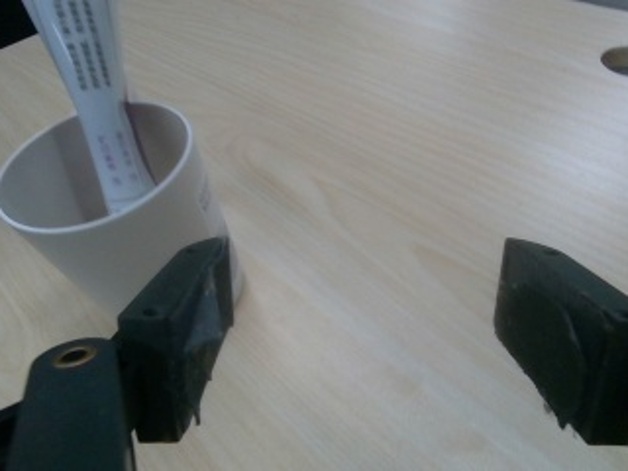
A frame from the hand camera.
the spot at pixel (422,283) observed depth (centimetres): 22.6
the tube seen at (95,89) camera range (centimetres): 15.3
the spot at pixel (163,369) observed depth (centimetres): 6.9
